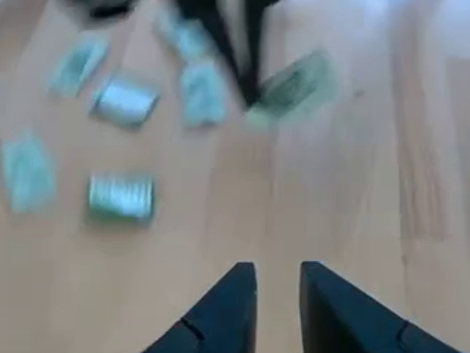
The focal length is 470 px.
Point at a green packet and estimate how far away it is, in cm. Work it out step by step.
Location: (121, 191)
Opposite edges: (88, 198), (154, 198)
Apparent size = 154 − 88 = 66 px
Physical size ≈ 4.8 cm
Distance = focal length × physical size / apparent size = 470 × 4.8 / 66 = 34.2 cm
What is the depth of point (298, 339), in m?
0.296
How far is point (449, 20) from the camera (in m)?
0.430
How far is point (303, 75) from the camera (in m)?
0.269
